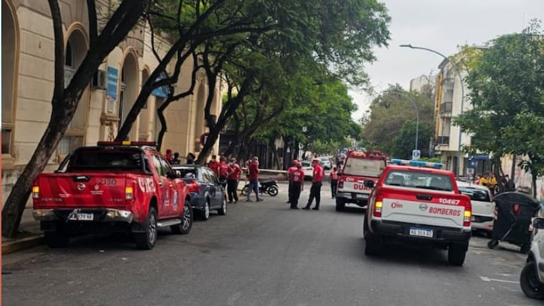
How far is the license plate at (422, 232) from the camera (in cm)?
1062.5
